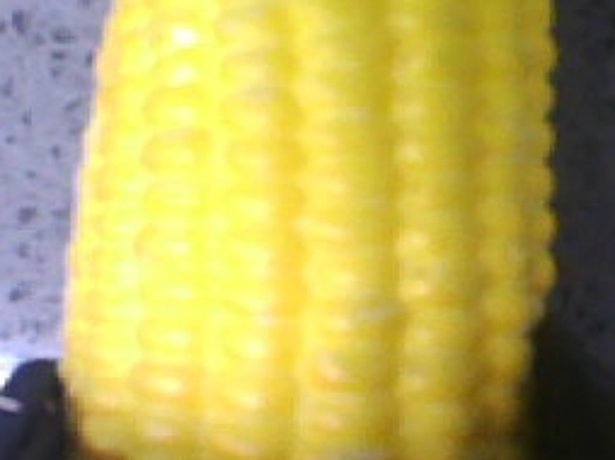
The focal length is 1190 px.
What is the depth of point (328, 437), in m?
0.103
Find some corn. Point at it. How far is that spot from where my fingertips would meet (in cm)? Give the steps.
Where the fingertips would meet: pixel (310, 444), depth ~ 11.7 cm
Corn: pixel (313, 265), depth ~ 10.6 cm
Ahead = object depth - fingertip depth = 10.6 - 11.7 = -1.1 cm
Right of the fingertips ~ 0.0 cm
Down from the fingertips ~ -1.9 cm
Total distance = sqrt(ahead**2 + right**2 + down**2) = sqrt((-1.1)**2 + 0.0**2 + (-1.9)**2) = 2.2 cm
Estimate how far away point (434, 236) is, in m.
0.108
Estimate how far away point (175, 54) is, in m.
0.112
